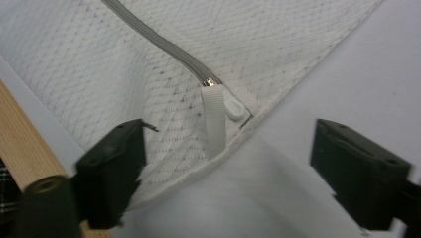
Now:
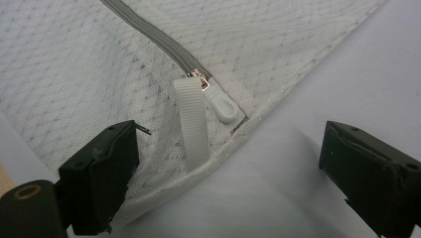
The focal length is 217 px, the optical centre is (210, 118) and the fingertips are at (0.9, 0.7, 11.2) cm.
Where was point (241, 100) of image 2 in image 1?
[247, 102]
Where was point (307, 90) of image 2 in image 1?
[300, 92]
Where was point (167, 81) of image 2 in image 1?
[184, 88]
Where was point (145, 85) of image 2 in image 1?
[166, 91]
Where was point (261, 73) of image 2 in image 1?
[263, 80]
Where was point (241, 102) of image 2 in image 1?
[247, 103]
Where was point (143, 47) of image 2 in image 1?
[163, 60]
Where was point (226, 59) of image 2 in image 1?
[234, 69]
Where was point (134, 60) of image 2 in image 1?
[157, 73]
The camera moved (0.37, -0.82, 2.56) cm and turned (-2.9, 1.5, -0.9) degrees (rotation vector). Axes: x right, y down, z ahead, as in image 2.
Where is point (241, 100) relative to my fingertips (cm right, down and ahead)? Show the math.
Same point in image 1: (247, 102)
Lens distortion: small
Corrected for the turn = (247, 102) rotated by (2.9, -1.5, 0.9) degrees = (242, 92)
Parallax in y = 92 - 100 = -8 px, too small to triangulate
Depth: about 11.9 cm
Right of the camera = (x - centre x) * depth / focal length = (241 - 210) * 11.9 / 217 = 1.7 cm
Down from the camera = (y - centre y) * depth / focal length = (100 - 118) * 11.9 / 217 = -1.0 cm
From the fingertips = (right, down, depth) - fingertips = (1.7, -1.0, 11.9) - (0.9, 0.7, 11.2) = (0.8, -1.7, 0.7) cm
Between the fingers? maybe
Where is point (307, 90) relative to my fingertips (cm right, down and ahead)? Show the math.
Same point in image 1: (300, 92)
Lens distortion: small
Corrected for the turn = (300, 92) rotated by (2.9, -1.5, 0.9) degrees = (295, 82)
Parallax in x = 295 - 307 = -12 px
Pixels from centre = 295 - 210 = 85 px
Depth = (focal length * move right - pixels from centre * move ahead) / parallax = (217 * 0.37 - 85 * 2.56) / (-12) = (80.29 - 217.6) / (-12) = -137.31 / (-12) = 11.4 cm
Right of the camera = (x - centre x) * depth / focal length = (307 - 210) * 11.4 / 217 = 5.1 cm
Down from the camera = (y - centre y) * depth / focal length = (90 - 118) * 11.4 / 217 = -1.5 cm
From the fingertips = (right, down, depth) - fingertips = (5.1, -1.5, 11.4) - (0.9, 0.7, 11.2) = (4.2, -2.2, 0.2) cm
Between the fingers? no
